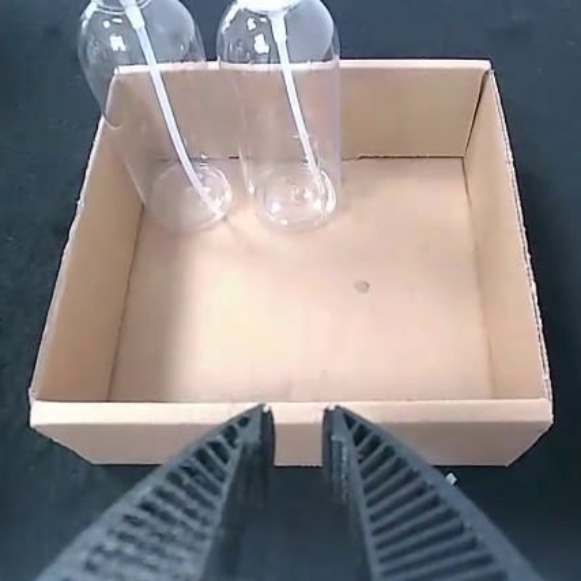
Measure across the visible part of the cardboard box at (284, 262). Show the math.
Physical span: about 16.6 cm
Endpoints: (63, 262), (528, 262)
Apparent span = 528 - 63 = 465 px
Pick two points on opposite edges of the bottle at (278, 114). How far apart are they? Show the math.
Physical span: about 3.9 cm
Endpoints: (240, 115), (339, 113)
Apparent span = sqrt((339 - 240)^2 + (115 - 113)^2) = 99 px
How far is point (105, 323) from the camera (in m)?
0.251
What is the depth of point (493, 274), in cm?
25.4
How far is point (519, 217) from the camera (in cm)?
22.7
